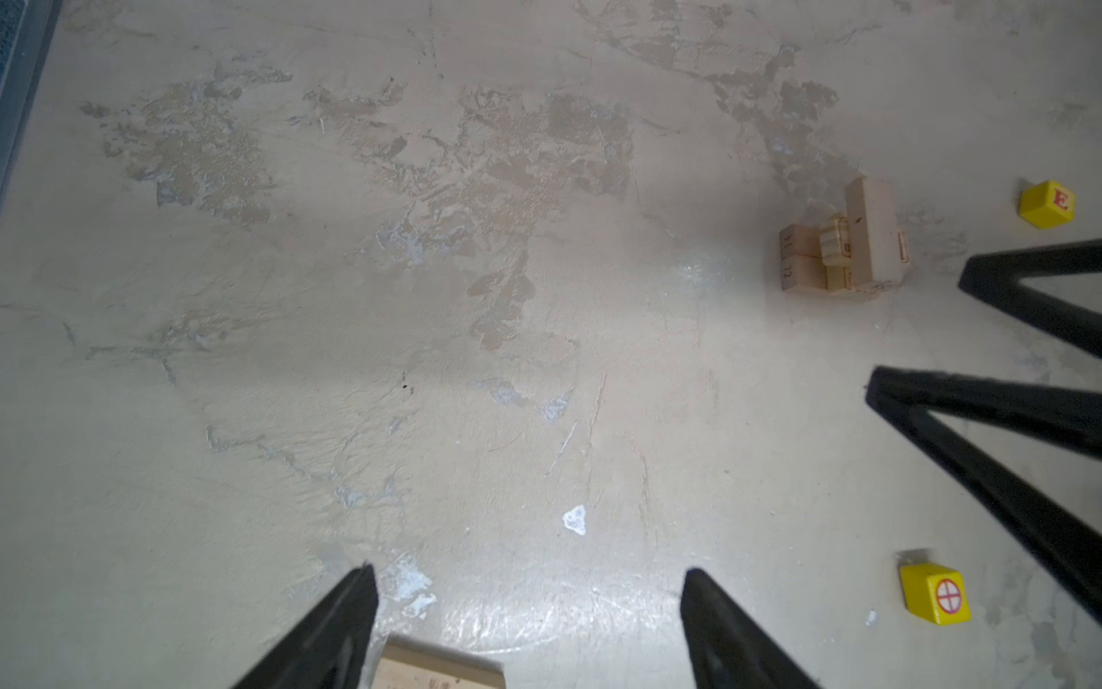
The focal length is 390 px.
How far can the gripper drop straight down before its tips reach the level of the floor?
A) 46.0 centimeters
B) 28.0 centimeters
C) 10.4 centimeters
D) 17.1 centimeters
D
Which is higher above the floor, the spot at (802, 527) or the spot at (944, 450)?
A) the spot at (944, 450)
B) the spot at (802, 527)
A
